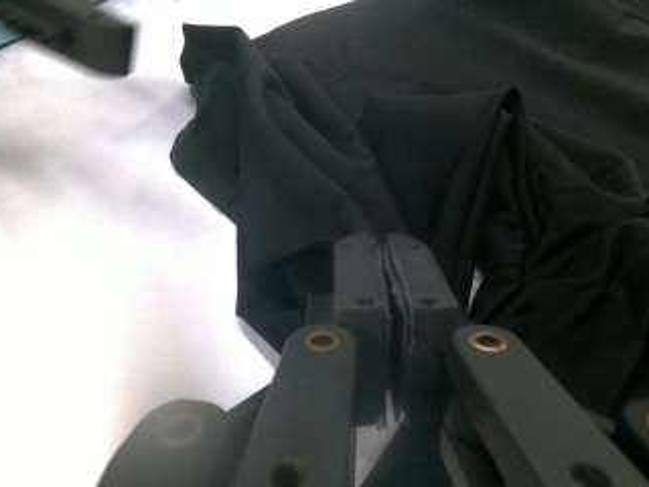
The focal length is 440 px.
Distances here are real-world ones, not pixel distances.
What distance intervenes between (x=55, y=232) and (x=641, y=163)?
233mm

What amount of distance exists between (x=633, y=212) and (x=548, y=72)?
0.096m

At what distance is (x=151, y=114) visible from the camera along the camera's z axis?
22.5cm

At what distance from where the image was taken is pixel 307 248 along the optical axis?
14.6cm

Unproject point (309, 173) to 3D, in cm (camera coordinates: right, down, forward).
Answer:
(-0.5, -2.6, 16.3)

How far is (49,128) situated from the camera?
0.758 feet

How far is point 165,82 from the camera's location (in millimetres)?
239

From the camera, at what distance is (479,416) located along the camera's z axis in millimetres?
60

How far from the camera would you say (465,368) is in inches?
2.55

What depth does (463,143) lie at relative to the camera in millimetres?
156

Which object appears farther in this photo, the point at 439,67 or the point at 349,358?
the point at 439,67

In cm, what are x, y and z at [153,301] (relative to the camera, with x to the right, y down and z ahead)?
(-6.3, 2.1, 16.3)

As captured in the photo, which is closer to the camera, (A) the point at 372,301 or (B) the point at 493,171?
(A) the point at 372,301

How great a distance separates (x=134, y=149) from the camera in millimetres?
212

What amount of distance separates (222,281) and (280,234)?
31mm

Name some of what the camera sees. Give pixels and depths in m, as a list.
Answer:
- cloth (335, 173): 0.165 m

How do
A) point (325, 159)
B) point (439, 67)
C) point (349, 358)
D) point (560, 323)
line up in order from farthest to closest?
1. point (439, 67)
2. point (325, 159)
3. point (560, 323)
4. point (349, 358)

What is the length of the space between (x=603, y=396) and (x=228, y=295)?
0.389 ft
